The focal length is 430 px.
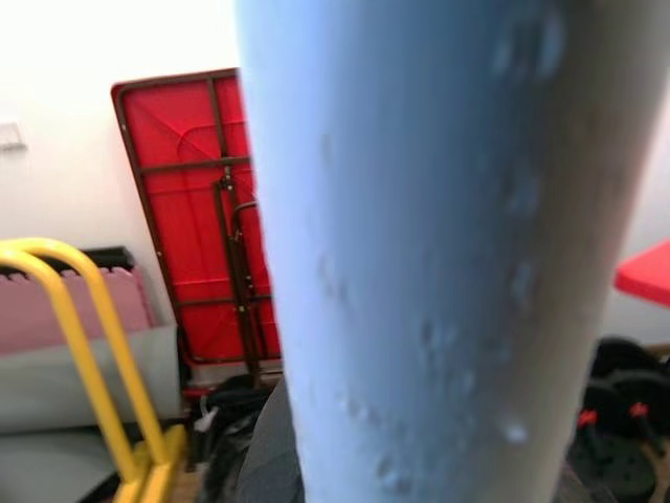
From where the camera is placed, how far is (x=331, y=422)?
66 millimetres

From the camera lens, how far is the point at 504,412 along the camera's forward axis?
5.9 cm

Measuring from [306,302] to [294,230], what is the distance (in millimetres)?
11

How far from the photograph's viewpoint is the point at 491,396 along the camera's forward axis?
0.06 m

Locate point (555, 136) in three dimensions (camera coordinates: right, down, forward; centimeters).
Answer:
(2.4, -1.2, 4.5)

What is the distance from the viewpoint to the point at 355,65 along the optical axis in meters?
0.05

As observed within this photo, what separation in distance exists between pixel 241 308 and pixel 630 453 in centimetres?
97.0

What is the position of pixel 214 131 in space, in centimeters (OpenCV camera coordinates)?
(-29.1, -27.5, 102.2)

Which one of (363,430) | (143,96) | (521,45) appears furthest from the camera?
(143,96)

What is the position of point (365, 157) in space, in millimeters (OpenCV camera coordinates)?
(3, -10, 48)

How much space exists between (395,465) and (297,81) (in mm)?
55

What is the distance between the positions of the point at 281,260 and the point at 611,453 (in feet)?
3.87

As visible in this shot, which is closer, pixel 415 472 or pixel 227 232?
pixel 415 472

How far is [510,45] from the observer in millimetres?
43

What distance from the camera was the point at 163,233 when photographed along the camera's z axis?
110.3 centimetres

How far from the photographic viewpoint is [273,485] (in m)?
0.08

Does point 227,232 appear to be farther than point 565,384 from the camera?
Yes

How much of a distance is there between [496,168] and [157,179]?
1125 mm

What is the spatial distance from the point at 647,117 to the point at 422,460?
2.11 inches

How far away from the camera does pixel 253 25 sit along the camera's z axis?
53 millimetres

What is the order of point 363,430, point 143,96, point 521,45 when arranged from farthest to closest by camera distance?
1. point 143,96
2. point 363,430
3. point 521,45

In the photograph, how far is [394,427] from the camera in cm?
6.0

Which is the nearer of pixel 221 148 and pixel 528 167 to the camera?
pixel 528 167
